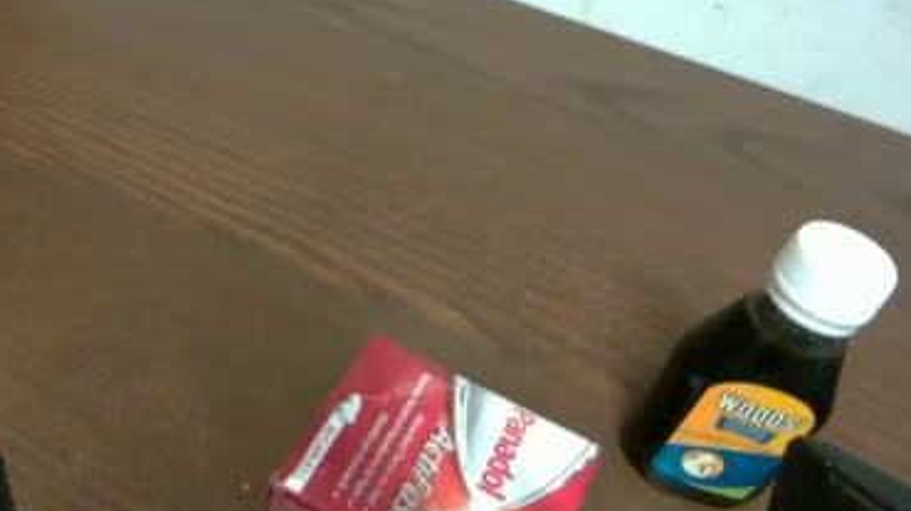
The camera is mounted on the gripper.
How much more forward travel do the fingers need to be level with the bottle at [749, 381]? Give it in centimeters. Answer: It's 13.3 cm.
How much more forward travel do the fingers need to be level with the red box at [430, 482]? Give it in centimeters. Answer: It's 10.9 cm.
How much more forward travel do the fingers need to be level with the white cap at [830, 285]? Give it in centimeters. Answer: It's 12.7 cm.
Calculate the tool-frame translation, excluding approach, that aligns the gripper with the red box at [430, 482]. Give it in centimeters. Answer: The gripper should go 1.8 cm to the right and 11.0 cm down.
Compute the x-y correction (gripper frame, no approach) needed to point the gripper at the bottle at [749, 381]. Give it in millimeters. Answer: The alignment correction needed for the bottle at [749, 381] in the gripper's own frame is 120 mm to the right and 91 mm down.
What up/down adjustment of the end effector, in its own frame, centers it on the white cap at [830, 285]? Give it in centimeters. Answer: Go 5.1 cm down.
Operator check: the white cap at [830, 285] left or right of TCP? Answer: Right, as far as I can tell.
